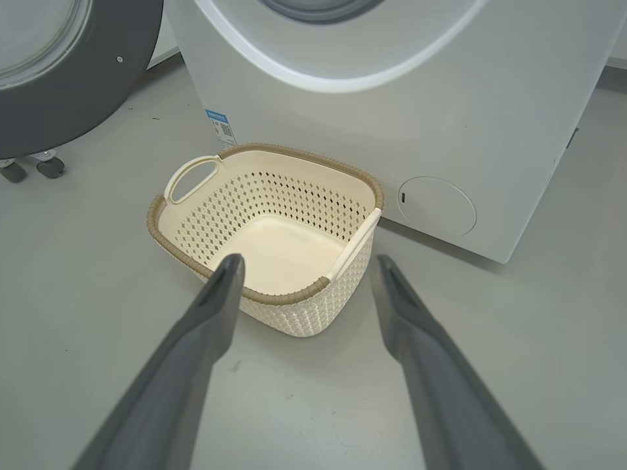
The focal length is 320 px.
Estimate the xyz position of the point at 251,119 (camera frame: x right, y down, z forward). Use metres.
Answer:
(-0.107, -0.197, 0.553)

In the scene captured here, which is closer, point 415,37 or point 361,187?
point 415,37

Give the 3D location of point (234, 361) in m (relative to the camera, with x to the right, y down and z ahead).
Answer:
(-0.104, 0.165, 0.402)

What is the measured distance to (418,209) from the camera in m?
0.469

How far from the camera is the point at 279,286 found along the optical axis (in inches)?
18.72

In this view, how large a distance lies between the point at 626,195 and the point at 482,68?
15.91 inches

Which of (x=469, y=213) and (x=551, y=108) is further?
(x=469, y=213)

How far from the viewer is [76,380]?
0.407m

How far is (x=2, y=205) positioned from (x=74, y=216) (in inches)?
10.53

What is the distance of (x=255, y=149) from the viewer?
50.3 centimetres

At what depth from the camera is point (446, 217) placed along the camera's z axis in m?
0.452

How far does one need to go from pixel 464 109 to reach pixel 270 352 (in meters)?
0.361

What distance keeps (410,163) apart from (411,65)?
4.59 inches

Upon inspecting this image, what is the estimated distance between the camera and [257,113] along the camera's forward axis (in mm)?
536

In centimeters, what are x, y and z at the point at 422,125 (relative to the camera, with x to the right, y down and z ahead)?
(12.5, -12.7, 38.9)

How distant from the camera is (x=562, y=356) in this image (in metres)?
0.361

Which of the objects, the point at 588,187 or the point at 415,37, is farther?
the point at 588,187

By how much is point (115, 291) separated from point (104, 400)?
0.628 feet

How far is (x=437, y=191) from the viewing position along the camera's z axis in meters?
0.435

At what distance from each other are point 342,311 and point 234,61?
40.3 centimetres

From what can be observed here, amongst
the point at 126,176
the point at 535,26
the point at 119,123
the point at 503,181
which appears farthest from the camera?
the point at 119,123

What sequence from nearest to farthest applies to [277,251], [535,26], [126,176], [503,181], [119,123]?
[535,26] < [503,181] < [277,251] < [126,176] < [119,123]

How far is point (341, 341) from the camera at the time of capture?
408 millimetres
